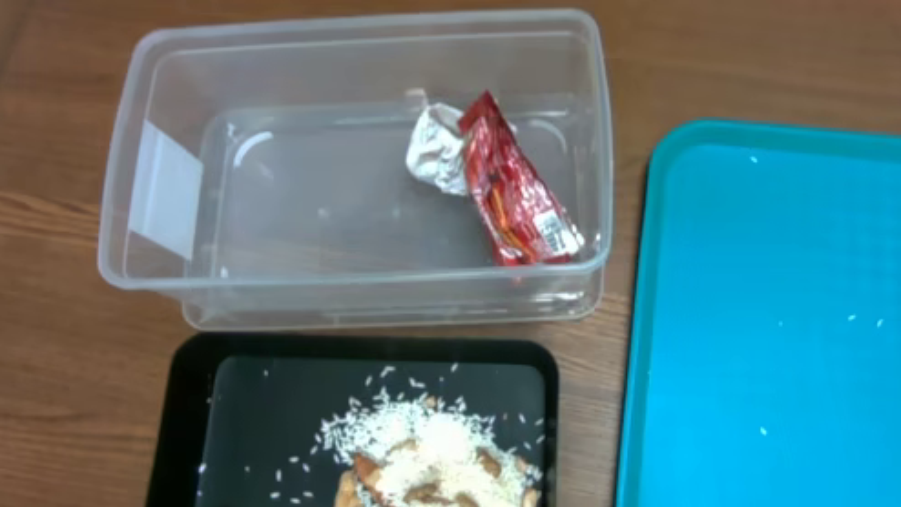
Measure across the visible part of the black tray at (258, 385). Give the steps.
Real span ≈ 27.1 cm
Edges: (151, 478), (554, 489)
Span in pixels = √((554 - 151)² + (489 - 478)²) = 403 px
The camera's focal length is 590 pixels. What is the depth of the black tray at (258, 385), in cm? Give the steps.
Depth = focal length · real span / span in pixels = 590 · 27.1 / 403 = 39.7 cm
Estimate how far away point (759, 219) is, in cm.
45.9
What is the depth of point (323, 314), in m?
0.427
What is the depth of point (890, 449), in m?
0.415
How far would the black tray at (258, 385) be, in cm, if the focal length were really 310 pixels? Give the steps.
Depth = focal length · real span / span in pixels = 310 · 27.1 / 403 = 20.8 cm
